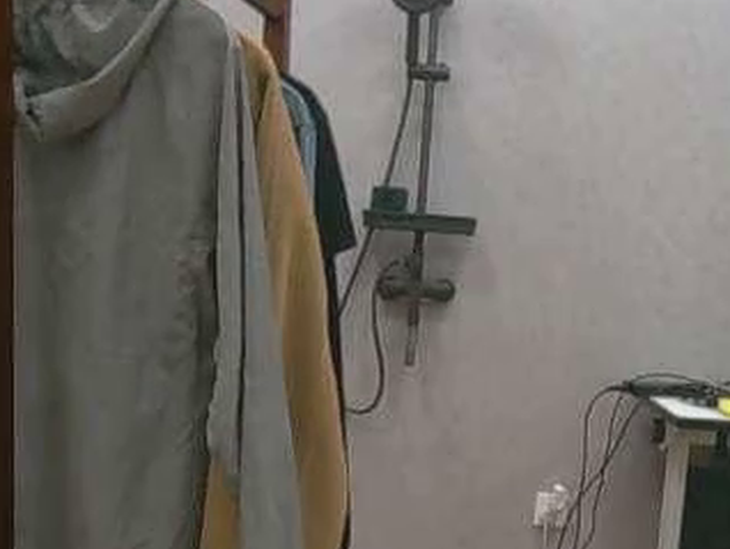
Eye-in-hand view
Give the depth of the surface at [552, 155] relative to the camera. about 2.28 metres
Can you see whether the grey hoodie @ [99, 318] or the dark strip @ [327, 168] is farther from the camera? the dark strip
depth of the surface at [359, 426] about 2.31 metres
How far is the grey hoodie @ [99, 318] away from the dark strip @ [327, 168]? about 0.36 metres
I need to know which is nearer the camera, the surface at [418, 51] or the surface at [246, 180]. the surface at [246, 180]
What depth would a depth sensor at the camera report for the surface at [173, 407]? about 0.86 metres
